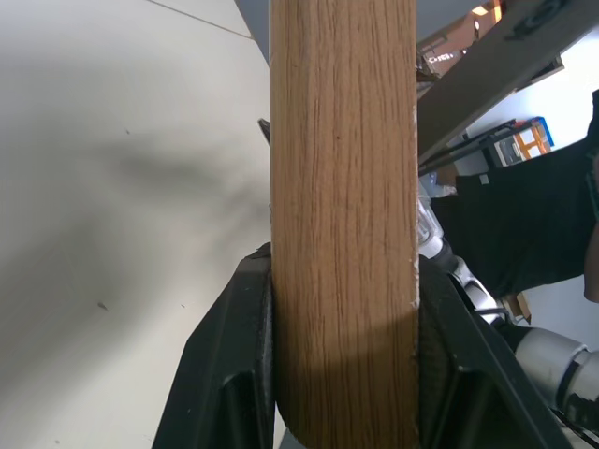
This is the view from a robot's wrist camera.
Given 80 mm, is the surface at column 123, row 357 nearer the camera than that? nope
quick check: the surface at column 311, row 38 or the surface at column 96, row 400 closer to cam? surface at column 311, row 38
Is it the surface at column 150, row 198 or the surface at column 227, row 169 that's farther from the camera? surface at column 227, row 169
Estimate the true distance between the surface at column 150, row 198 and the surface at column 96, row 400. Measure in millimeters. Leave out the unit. 133
